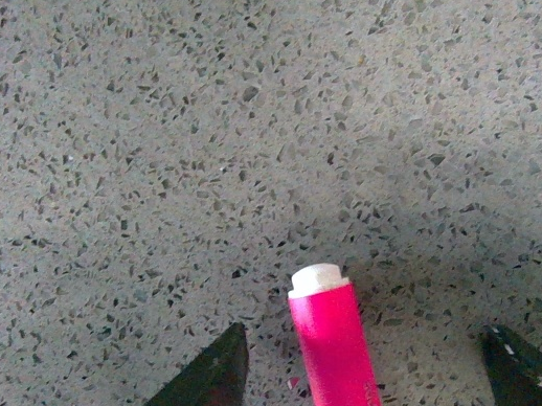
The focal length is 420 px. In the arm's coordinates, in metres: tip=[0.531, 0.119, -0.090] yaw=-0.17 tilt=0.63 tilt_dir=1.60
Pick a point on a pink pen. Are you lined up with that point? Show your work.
Pink pen: pixel (321, 298)
Where the gripper would land, going straight down: (358, 337)
Offset right in the image ≈ -0.007 m
Offset up in the image ≈ 0.009 m
Image right, in the arm's axes = (cos(yaw), sin(yaw)) = (cos(-0.17), sin(-0.17)) = (0.986, -0.169)
Image up, in the arm's axes = (-sin(yaw), cos(yaw)) = (0.169, 0.986)
Move = offset right · image right + offset up · image up = -0.007 · (0.986, -0.169) + 0.009 · (0.169, 0.986) = (-0.005, 0.010) m
Goal = tip + move = (0.531, 0.119) + (-0.005, 0.010) = (0.526, 0.129) m
Distance to move = √((-0.005)² + 0.010²) = 0.011 m
Lined up (within 0.02 m)? 0.011 < 0.02, so yes
